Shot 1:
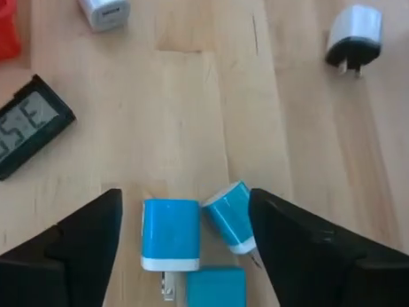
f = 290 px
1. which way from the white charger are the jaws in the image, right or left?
right
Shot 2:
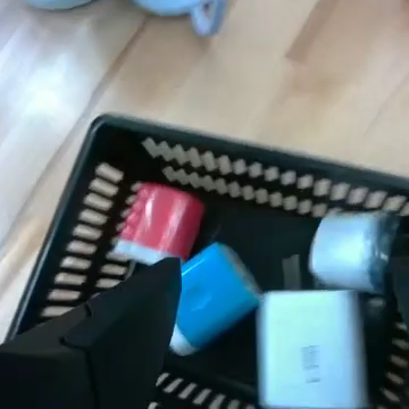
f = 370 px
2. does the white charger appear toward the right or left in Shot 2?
right
